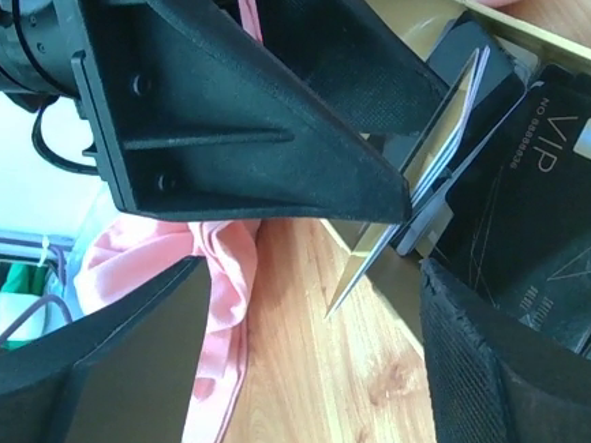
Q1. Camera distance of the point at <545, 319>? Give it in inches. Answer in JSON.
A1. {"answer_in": 6.8}

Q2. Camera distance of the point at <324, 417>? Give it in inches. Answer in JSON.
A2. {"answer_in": 11.5}

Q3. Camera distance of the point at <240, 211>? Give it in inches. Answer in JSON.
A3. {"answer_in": 6.7}

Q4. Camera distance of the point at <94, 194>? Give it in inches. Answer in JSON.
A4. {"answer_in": 30.0}

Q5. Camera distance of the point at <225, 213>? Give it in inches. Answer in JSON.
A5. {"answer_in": 6.7}

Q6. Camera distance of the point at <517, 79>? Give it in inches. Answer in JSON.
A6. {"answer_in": 7.6}

